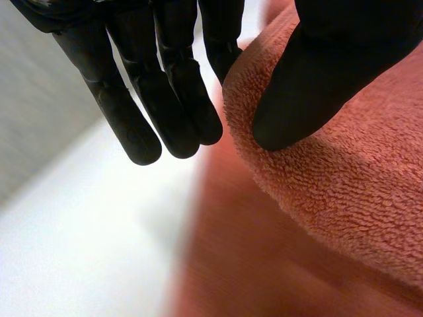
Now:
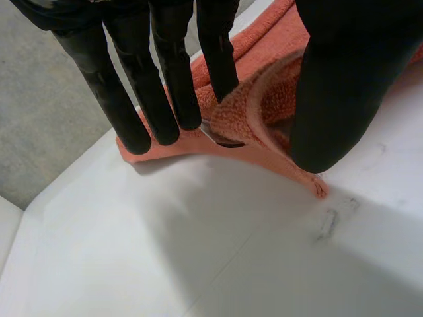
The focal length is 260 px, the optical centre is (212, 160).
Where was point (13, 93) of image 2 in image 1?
out of view
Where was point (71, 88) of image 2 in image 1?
out of view
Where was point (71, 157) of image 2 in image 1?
out of view
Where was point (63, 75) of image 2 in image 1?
out of view
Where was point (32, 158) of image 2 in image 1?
out of view
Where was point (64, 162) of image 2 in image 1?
out of view
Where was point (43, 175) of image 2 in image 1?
out of view
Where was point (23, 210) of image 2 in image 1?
out of view
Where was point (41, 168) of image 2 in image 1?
out of view
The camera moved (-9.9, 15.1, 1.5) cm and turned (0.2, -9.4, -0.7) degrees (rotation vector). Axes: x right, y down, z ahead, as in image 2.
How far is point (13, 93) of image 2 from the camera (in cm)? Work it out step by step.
Match in image 1: out of view, so can't triangulate
Estimated depth ~ 50.4 cm
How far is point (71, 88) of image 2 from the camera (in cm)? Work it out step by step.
Match in image 1: out of view, so can't triangulate
Estimated depth ~ 54.9 cm
